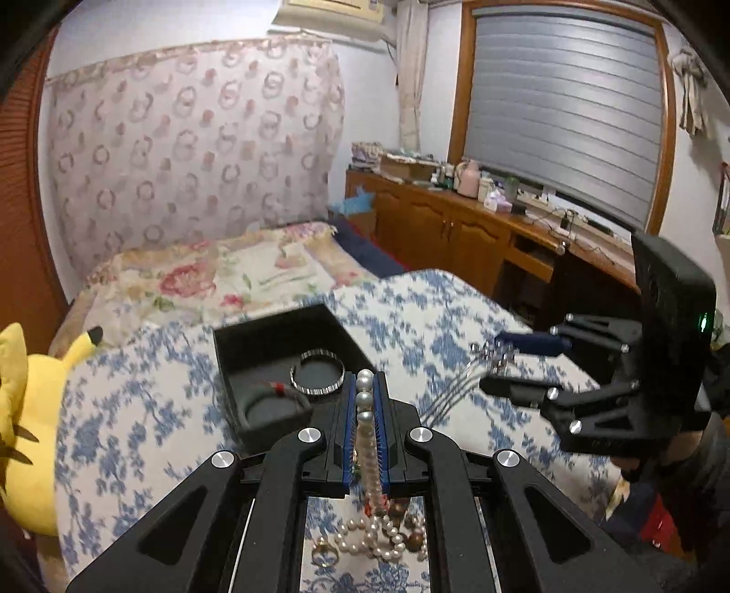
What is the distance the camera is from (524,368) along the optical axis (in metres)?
0.34

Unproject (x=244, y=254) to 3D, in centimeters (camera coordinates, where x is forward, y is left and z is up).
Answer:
(117.9, 54.7, 25.7)

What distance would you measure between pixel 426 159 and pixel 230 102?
1.44 meters

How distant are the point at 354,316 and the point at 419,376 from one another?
0.13 metres

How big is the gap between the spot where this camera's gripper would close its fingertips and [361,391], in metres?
0.02

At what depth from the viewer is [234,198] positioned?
5.893 feet

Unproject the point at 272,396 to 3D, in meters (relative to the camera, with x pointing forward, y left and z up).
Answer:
(0.266, 0.094, -0.088)

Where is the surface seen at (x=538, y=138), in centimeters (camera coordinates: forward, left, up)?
(124.7, -107.9, 106.5)

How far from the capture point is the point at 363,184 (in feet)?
6.74

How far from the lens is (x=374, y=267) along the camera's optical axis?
1.16 m

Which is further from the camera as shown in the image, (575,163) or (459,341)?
(575,163)

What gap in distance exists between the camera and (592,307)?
2.018 feet

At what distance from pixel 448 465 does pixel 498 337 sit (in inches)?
6.14

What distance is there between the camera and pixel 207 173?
5.162 ft

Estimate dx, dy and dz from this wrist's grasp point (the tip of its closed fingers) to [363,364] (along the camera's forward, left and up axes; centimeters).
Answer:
(12.7, 0.1, -1.5)

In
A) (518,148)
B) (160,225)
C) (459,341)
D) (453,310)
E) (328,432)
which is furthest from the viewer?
(160,225)

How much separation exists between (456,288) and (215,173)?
1.90 m

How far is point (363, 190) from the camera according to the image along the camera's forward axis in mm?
2061

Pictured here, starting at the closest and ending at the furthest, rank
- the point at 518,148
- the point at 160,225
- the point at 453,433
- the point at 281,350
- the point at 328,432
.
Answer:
the point at 328,432 < the point at 453,433 < the point at 281,350 < the point at 518,148 < the point at 160,225

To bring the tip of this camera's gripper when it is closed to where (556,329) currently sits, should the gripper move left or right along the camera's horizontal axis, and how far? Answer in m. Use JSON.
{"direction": "right", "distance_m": 0.149}

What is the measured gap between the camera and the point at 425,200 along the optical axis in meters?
1.61

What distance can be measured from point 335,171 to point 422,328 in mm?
2143

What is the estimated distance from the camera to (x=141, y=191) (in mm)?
1331

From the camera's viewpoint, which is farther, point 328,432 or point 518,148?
point 518,148

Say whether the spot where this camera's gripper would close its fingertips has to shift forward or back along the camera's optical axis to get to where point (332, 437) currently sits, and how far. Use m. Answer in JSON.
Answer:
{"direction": "back", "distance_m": 0.047}

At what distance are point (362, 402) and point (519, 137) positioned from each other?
77.37 inches

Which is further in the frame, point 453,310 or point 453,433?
point 453,310
